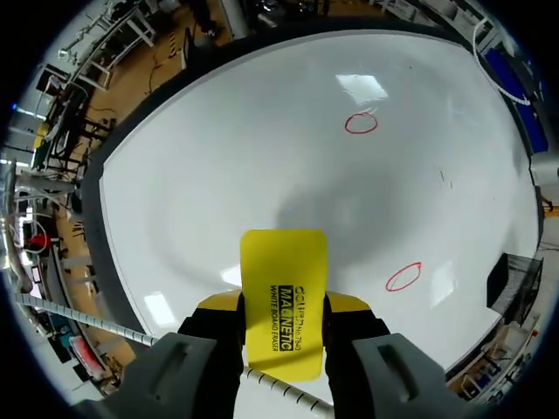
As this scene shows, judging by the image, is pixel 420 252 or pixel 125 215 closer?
pixel 420 252

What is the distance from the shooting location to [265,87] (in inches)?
6.52

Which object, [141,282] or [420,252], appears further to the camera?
[141,282]

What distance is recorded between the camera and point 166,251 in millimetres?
176

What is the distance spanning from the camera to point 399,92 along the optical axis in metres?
0.148

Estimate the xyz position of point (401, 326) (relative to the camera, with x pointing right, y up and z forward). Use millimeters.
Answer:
(130, -125, 145)

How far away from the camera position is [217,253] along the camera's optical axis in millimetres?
168

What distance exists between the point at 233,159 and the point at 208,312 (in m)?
0.139

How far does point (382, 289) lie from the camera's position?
5.91 inches

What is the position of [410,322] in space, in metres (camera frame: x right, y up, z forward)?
(0.142, -0.123, 0.144)

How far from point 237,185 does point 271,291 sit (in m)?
0.110

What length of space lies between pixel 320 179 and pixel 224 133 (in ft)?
0.356

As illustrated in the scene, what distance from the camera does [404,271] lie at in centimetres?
14.8

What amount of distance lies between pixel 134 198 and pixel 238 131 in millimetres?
164

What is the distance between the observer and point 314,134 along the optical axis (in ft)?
0.523

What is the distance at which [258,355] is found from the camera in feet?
0.270

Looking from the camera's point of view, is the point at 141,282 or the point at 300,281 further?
the point at 141,282
